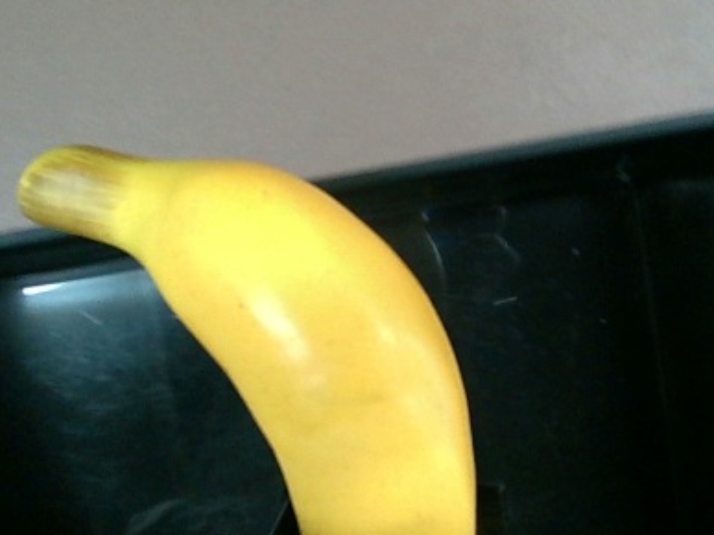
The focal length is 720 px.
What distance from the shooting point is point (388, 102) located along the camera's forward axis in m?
0.28

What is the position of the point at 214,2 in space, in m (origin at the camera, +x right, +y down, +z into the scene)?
(-0.054, -0.103, 0.287)

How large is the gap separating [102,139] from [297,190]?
7.48 inches

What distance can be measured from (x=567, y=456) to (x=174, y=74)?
0.22 meters

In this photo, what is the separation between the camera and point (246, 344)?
0.12 m

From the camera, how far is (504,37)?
0.28 meters

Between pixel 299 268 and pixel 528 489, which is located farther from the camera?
pixel 528 489

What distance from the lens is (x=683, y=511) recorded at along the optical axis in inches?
10.89

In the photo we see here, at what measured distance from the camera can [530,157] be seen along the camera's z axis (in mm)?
206

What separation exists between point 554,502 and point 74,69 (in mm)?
259

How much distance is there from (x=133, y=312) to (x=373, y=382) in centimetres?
20.0

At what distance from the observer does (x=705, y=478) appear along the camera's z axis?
259mm

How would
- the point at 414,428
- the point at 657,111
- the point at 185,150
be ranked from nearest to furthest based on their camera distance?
1. the point at 414,428
2. the point at 657,111
3. the point at 185,150

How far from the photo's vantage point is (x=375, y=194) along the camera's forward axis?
228 mm

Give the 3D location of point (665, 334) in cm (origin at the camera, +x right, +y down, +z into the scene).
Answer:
(12.2, 2.7, 27.0)

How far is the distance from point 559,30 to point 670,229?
89 millimetres

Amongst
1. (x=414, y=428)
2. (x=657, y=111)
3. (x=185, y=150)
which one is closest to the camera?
(x=414, y=428)

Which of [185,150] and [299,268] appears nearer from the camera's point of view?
[299,268]

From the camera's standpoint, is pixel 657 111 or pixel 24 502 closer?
pixel 657 111

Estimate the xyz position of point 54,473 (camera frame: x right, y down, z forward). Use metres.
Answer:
(-0.123, 0.085, 0.308)

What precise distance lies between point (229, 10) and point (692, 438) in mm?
246

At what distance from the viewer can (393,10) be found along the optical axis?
0.915 feet

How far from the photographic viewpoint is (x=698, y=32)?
26.6 centimetres
